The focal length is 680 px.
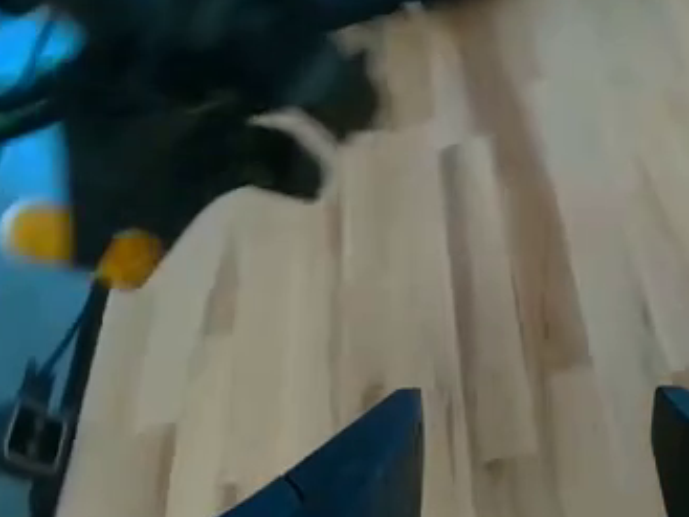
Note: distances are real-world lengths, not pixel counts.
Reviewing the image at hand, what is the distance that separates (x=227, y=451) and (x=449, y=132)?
310 mm

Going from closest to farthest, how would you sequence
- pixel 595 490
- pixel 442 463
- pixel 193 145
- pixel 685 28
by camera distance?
pixel 193 145 < pixel 595 490 < pixel 442 463 < pixel 685 28

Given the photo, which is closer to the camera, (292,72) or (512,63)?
(292,72)

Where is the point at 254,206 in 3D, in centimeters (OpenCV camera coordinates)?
(-7.5, -4.5, 63.4)

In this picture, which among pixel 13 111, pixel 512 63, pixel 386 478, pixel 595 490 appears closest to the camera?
pixel 386 478

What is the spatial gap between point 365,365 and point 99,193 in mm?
250

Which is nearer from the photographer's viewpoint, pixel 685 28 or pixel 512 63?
pixel 685 28

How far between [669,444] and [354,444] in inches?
1.81

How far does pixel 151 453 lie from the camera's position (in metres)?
0.524

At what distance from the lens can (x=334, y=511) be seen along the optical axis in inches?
2.59

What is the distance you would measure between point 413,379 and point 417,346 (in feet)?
0.084

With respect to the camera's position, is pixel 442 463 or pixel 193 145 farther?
pixel 442 463

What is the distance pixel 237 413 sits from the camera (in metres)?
0.511

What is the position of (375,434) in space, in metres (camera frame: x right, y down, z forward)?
(0.004, 0.022, 0.085)

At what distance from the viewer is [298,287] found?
556 mm

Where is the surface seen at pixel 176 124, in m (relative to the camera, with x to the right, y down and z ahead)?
(-0.060, -0.049, 0.274)

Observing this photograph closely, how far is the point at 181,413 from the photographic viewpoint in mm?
535

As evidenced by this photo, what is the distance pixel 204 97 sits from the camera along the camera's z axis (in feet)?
0.895

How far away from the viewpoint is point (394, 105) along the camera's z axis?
0.632 meters

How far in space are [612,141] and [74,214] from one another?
0.382 metres

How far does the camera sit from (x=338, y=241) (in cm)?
56.6

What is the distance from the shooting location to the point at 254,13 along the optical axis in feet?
0.855

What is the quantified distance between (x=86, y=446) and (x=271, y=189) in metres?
0.343
